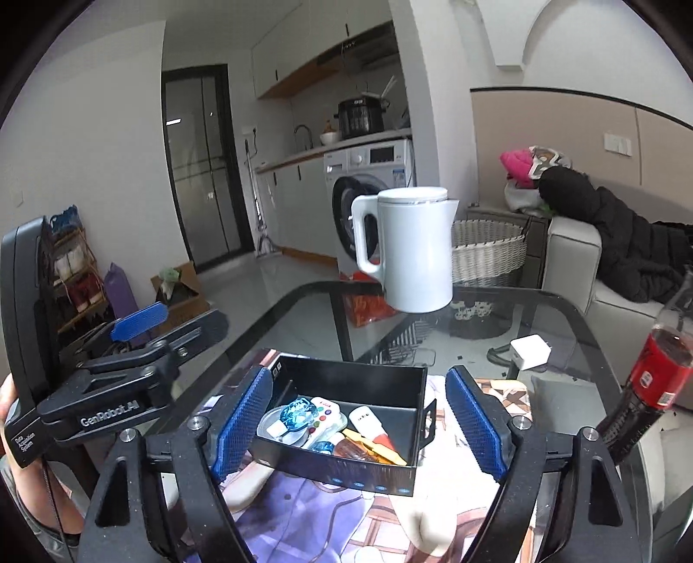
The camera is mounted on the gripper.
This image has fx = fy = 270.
### What's the distance to the point at (566,178) from the camera position?
69.6cm.

### What's the distance to the point at (161,156) from the camera position?
117.9cm.

### What's the distance to the point at (582,247) from the camera position?
56.4cm.

### What's the distance to the point at (395,225) from the camera position?
45.0cm.

### What's the distance to the point at (478,380) from the camera position?
32.4cm.

### What's the distance to the point at (365,154) from the camera position?
123.5cm.

